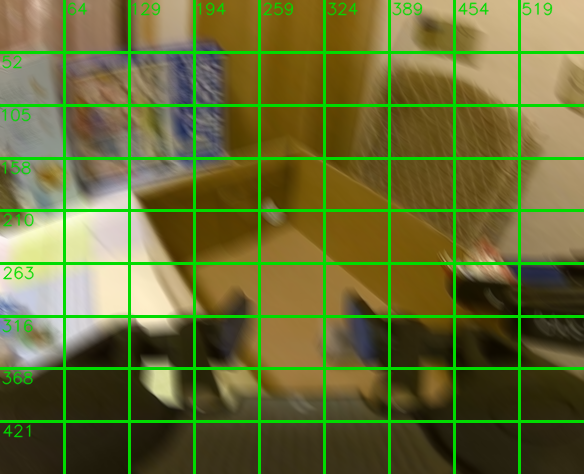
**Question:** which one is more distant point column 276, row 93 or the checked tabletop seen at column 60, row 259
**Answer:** point column 276, row 93

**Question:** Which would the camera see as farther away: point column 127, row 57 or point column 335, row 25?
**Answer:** point column 335, row 25

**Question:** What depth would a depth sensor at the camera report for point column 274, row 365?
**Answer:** 12.8 inches

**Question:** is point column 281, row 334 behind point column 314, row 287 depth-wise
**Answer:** no

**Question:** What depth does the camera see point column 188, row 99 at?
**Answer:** 20.7 inches

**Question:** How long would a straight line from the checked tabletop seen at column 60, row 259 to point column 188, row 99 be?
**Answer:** 13.1 inches

